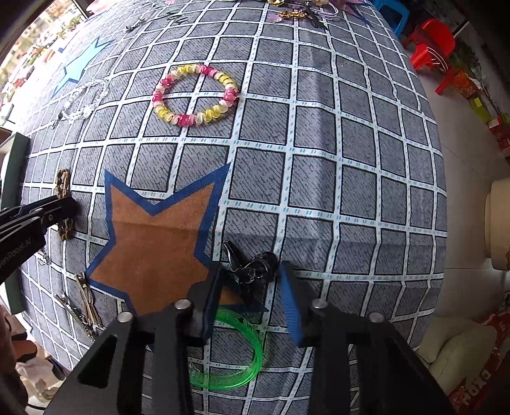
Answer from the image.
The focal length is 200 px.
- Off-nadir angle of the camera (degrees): 6 degrees
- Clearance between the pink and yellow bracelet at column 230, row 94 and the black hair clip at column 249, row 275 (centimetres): 8.5 cm
